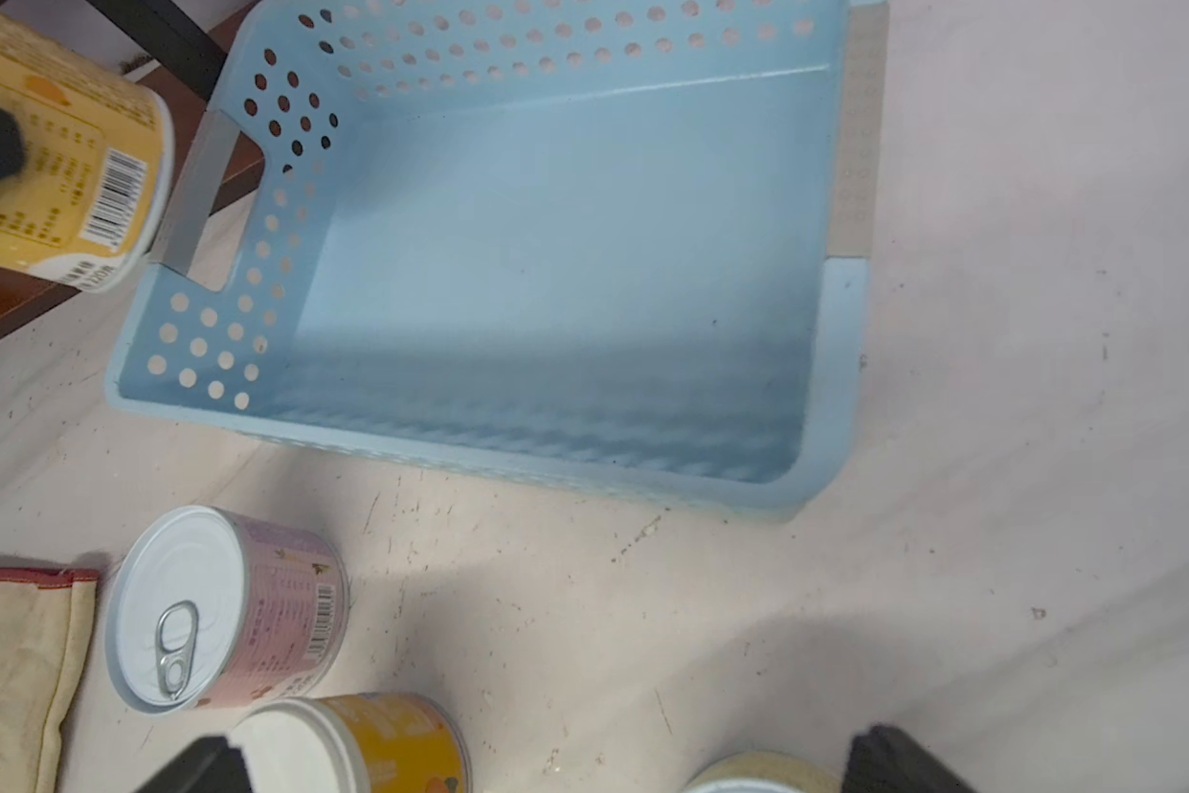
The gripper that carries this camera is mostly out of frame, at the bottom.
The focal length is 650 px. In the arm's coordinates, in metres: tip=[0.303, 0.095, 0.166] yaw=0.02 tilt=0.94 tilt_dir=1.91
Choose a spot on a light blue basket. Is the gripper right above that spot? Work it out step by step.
Light blue basket: pixel (547, 282)
Spot straight below the gripper: (719, 731)
Error right in the image ~ -0.060 m
Error up in the image ~ 0.180 m
Image right, in the arm's axes = (cos(yaw), sin(yaw)) = (cos(0.02), sin(0.02)) = (1.000, 0.020)
Image up, in the arm's axes = (-sin(yaw), cos(yaw)) = (-0.020, 1.000)
Move = error right * image right + error up * image up = -0.060 * (1.000, 0.020) + 0.180 * (-0.020, 1.000) = (-0.064, 0.179) m
New position = tip + move = (0.303, 0.095) + (-0.064, 0.179) = (0.239, 0.274) m
Length of the move = sqrt((-0.064)**2 + 0.179**2) = 0.190 m
Lined up (within 0.02 m)? 0.190 >= 0.02, so no
